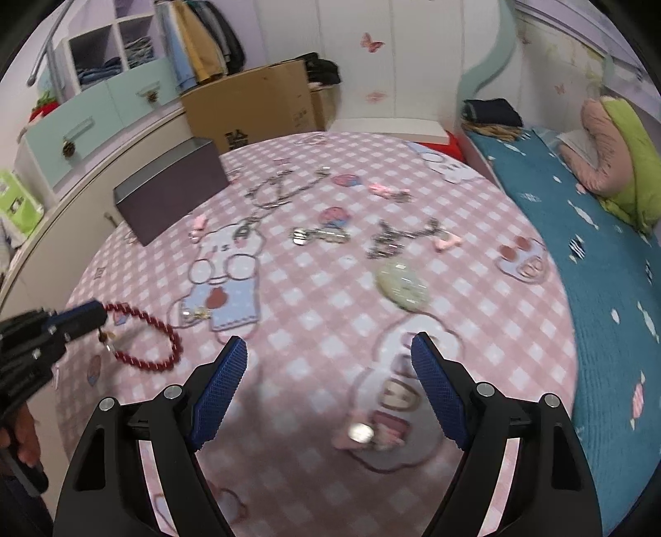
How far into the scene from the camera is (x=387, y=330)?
0.151m

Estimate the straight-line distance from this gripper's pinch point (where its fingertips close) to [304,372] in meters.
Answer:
0.027

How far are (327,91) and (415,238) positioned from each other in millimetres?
1361

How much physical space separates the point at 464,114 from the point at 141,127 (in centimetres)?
156.0

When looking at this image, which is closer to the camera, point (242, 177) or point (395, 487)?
point (395, 487)

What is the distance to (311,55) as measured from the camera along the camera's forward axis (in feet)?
2.898

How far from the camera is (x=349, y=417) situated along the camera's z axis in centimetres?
12.1

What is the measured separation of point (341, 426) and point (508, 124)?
148.9cm

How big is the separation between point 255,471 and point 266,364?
6.7cm

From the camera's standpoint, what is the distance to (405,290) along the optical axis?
167 mm

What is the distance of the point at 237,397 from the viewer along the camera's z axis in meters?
0.135

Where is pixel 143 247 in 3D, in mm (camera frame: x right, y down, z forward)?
(-224, -34, 253)

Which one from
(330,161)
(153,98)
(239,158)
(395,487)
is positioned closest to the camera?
(395,487)

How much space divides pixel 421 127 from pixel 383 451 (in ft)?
4.844

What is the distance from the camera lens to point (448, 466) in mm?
93

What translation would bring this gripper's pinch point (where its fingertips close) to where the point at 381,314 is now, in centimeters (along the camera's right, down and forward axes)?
(3.4, -1.1, 2.9)

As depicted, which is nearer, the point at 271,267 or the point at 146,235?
the point at 271,267

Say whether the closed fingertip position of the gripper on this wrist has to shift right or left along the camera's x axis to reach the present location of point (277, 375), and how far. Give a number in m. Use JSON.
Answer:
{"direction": "left", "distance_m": 0.030}

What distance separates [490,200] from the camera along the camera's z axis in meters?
0.218

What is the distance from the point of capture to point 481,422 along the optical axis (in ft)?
0.179

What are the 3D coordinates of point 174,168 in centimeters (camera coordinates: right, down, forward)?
(-17.4, -12.2, 23.7)

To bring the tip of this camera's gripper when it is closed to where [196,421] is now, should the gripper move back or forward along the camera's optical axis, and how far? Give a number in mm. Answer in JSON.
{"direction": "back", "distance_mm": 68}

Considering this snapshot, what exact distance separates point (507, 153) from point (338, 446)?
1.288 metres

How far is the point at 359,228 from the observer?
213 millimetres

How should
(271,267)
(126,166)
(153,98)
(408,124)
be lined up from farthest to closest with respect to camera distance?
(408,124) > (153,98) > (126,166) > (271,267)

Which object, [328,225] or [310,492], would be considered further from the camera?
[328,225]

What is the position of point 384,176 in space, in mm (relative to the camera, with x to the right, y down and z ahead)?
(65, -110, 263)
